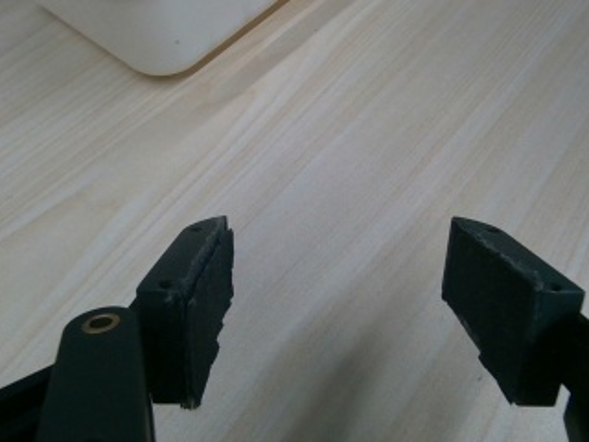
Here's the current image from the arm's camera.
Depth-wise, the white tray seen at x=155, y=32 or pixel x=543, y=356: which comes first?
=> Pixel x=543, y=356 is closest.
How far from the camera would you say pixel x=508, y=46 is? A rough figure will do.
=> 0.20 m from the camera.
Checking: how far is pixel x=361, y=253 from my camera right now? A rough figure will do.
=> 0.15 m from the camera.
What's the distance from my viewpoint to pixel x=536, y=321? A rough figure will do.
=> 0.07 m, roughly.
